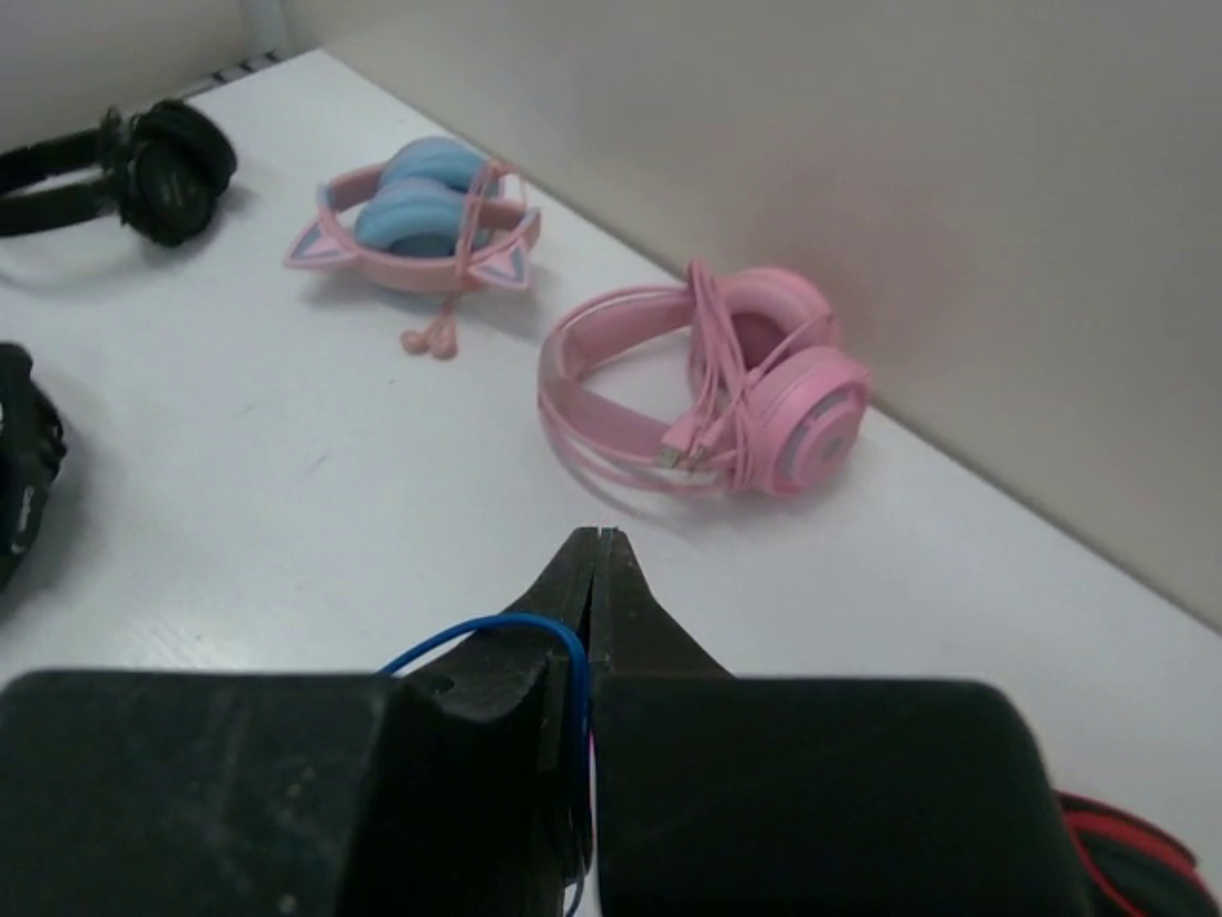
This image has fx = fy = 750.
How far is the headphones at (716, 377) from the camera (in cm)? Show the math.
True size ≈ 21.2 cm
Edge pixels: (539, 372), (869, 383)
Apparent size = √((869 − 539)² + (383 − 372)²) = 330 px
Distance = focal length × true size ÷ apparent size = 750 × 21.2 ÷ 330 = 48.2 cm
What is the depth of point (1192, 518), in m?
0.479
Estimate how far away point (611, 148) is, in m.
0.582
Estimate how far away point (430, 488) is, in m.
0.479
